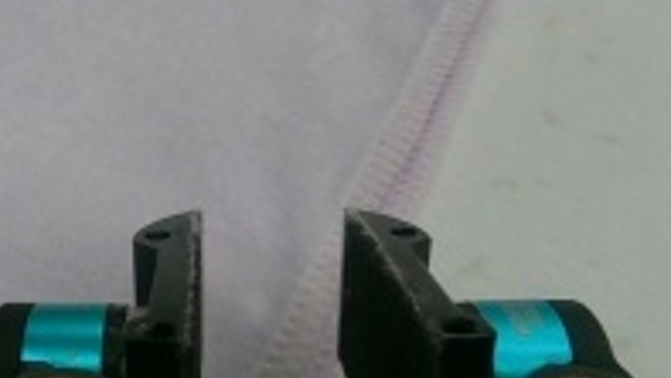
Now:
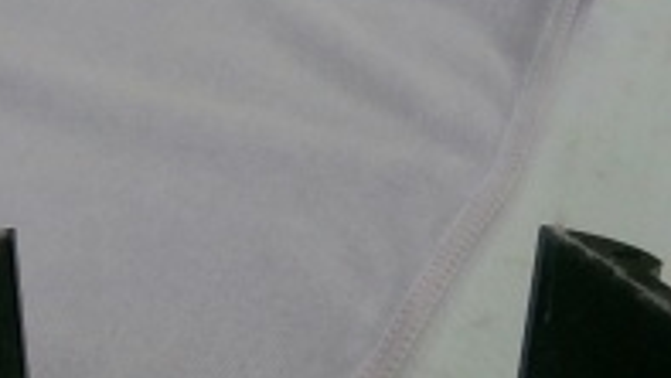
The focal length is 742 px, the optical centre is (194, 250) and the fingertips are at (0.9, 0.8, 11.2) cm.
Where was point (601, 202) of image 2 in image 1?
[593, 93]
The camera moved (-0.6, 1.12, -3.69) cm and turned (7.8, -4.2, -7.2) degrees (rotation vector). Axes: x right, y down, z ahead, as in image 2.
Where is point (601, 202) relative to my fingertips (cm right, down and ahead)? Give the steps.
In image 1: (593, 93)
Lens distortion: small
Without the rotation = (593, 93) rotated by (-7.8, 4.2, 7.2) degrees = (670, 247)
Disparity in x = 670 - 601 = 69 px
Pixels from centre = 670 - 194 = 476 px
Depth = (focal length * move right - pixels from centre * move ahead) / disparity = (742 * (-0.6) - 476 * (-3.69)) / 69 = (-445.2 - (-1756.44)) / 69 = 1311.24 / 69 = 19.0 cm
Right of the camera = (x - centre x) * depth / focal length = (601 - 194) * 19.0 / 742 = 10.4 cm
Down from the camera = (y - centre y) * depth / focal length = (202 - 250) * 19.0 / 742 = -1.2 cm
Offset = (right, down, depth) - fingertips = (10.4, -1.2, 19.0) - (0.9, 0.8, 11.2) = (9.5, -2.0, 7.8) cm
Is that point where the fingertips would close? no
